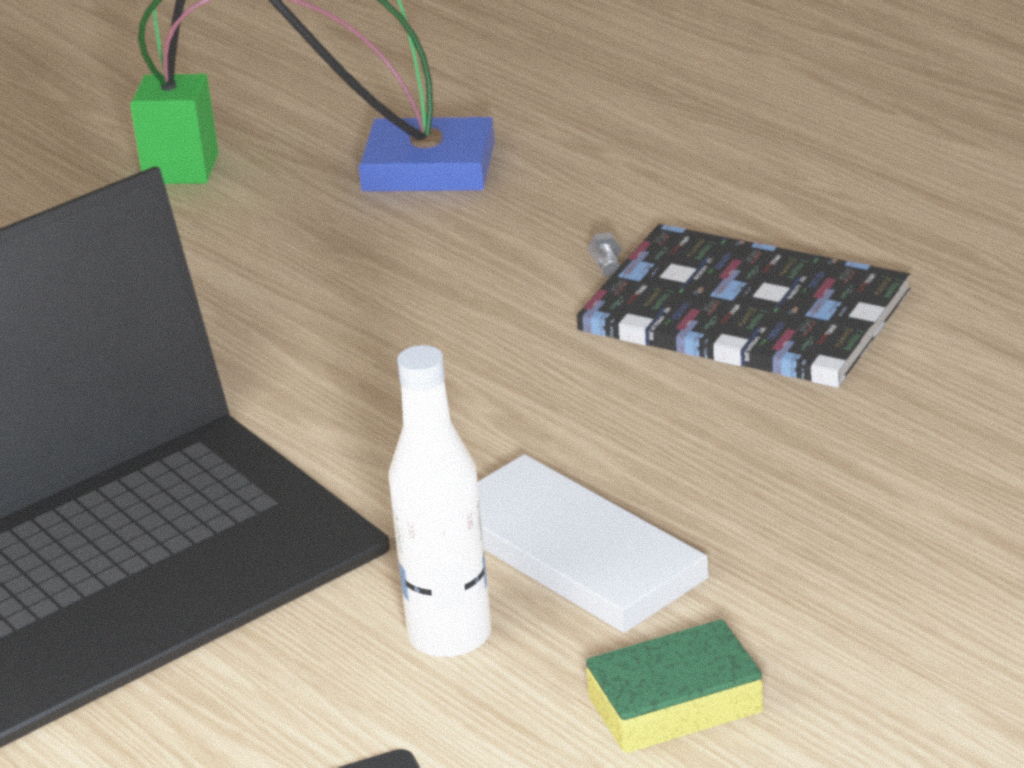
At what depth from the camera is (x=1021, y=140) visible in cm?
251.1

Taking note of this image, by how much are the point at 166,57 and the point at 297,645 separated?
2.376 feet

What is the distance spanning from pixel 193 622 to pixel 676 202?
690mm

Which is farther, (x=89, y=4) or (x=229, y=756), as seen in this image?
(x=89, y=4)

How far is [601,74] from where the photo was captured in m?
2.68

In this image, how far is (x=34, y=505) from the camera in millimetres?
2122

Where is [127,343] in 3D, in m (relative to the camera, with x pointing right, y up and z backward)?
(-0.297, 0.031, -2.146)

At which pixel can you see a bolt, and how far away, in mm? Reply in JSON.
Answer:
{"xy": [605, 252], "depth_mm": 2361}

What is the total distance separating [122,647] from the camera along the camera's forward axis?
6.457 feet

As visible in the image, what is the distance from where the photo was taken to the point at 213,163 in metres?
2.58

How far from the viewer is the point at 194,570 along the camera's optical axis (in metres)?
2.04

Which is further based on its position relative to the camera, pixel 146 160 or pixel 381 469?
pixel 146 160

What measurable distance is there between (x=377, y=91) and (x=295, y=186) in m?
0.19

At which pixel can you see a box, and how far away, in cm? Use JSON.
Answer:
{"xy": [583, 544], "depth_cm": 201.5}

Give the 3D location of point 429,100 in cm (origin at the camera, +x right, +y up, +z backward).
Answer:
(-7.5, 25.8, -252.3)

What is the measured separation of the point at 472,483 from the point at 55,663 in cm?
32.9

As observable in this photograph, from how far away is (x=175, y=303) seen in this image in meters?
2.16

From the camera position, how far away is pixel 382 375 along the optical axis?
7.421ft

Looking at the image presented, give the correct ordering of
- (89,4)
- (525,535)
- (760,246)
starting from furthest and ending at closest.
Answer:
(89,4)
(760,246)
(525,535)
